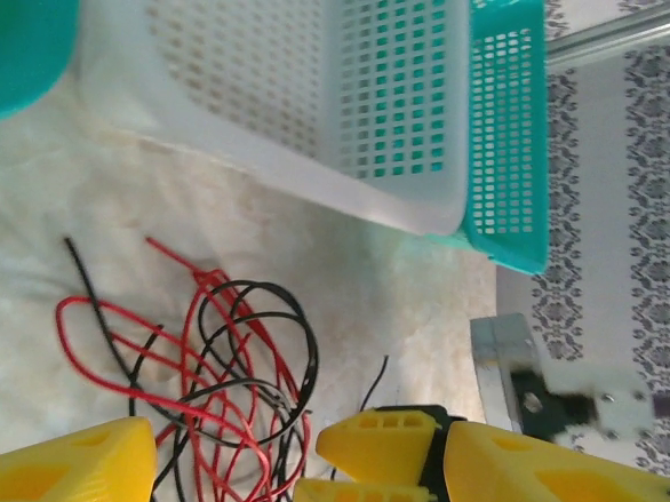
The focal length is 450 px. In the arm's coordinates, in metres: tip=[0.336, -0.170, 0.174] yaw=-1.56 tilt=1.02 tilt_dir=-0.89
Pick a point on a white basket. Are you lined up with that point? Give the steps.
White basket: pixel (335, 100)
Spot straight below the gripper: (11, 379)
Gap right in the image ≈ 0.208 m
Gap up in the image ≈ 0.203 m
Image right, in the arm's axes = (cos(yaw), sin(yaw)) = (cos(-1.56), sin(-1.56)) = (0.011, -1.000)
Image up, in the arm's axes = (-sin(yaw), cos(yaw)) = (1.000, 0.011)
Move = gap right · image right + gap up · image up = 0.208 · (0.011, -1.000) + 0.203 · (1.000, 0.011) = (0.205, -0.206) m
Target = tip + move = (0.336, -0.170) + (0.205, -0.206) = (0.541, -0.376) m
Distance to move = √(0.205² + (-0.206)²) = 0.291 m
Lined up (within 0.02 m)? 0.291 ≥ 0.02, so no
